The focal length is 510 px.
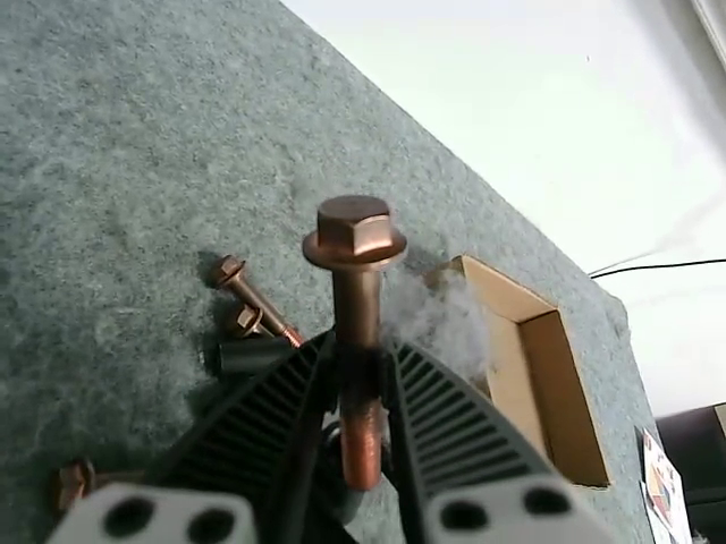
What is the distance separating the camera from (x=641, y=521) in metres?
0.49

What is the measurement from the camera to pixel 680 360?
0.93 m

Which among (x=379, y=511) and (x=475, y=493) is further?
(x=379, y=511)

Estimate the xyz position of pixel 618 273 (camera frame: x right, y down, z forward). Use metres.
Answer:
(0.357, 0.000, 0.715)

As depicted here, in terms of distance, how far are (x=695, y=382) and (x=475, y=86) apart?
2.768ft

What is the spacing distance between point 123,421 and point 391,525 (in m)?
0.15

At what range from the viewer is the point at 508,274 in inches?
20.37

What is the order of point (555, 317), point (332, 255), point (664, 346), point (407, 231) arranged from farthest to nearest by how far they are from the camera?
point (664, 346) > point (555, 317) > point (407, 231) > point (332, 255)

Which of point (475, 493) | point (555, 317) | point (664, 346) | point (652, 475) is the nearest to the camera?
point (475, 493)

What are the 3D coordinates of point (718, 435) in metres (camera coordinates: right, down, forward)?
(0.779, 0.354, 1.118)

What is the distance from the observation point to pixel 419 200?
17.45 inches

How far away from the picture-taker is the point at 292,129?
35.1 cm

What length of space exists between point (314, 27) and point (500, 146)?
224mm

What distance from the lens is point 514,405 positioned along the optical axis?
40.8 centimetres

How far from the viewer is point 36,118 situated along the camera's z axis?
21.9 cm

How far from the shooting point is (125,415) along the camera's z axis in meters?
0.19

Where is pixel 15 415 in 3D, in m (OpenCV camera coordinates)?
(-0.114, 0.046, 0.168)

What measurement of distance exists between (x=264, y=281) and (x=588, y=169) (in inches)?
17.06

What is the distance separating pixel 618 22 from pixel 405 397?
1.467 ft

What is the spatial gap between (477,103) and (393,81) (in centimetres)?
8.6

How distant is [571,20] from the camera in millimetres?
427

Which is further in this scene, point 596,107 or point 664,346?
point 664,346

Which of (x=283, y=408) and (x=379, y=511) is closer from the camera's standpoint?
(x=283, y=408)
